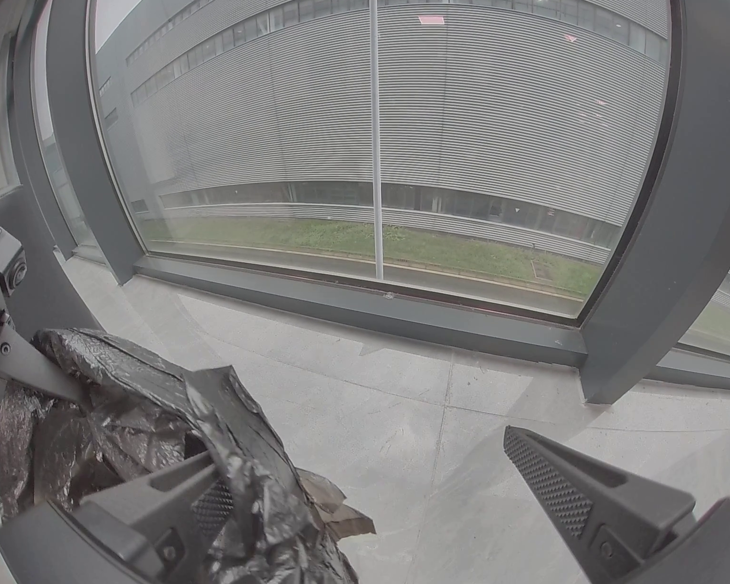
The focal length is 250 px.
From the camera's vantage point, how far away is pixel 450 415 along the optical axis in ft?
1.102

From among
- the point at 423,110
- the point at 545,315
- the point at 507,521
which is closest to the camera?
the point at 507,521

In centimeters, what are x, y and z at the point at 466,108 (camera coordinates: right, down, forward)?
(14.1, -26.7, 29.1)

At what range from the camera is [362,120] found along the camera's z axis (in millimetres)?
351

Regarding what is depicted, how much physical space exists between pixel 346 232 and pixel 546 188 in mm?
362

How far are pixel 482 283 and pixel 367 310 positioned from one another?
22.8 centimetres

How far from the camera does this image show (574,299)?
378mm

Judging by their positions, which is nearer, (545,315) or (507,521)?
(507,521)

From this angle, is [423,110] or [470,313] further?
[470,313]

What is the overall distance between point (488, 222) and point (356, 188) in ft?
0.773

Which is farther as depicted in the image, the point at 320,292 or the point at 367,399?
the point at 320,292

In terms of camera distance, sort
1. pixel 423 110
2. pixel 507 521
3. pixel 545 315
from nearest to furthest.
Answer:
pixel 507 521, pixel 423 110, pixel 545 315

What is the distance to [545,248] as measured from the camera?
0.358m

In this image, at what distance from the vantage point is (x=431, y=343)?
446 mm

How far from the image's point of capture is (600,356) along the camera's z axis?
0.981ft

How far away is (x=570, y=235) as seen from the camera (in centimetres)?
32.7

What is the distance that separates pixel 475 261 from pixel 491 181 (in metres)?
0.145

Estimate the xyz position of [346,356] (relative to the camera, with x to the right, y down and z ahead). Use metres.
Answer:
(-0.034, 0.116, 0.439)

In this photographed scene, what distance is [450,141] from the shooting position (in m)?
0.328

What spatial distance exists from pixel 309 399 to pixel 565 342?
46.5 centimetres

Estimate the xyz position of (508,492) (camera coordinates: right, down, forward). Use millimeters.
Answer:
(190, 266, 234)

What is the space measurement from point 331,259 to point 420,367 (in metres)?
0.289

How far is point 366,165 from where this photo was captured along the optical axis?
0.394m
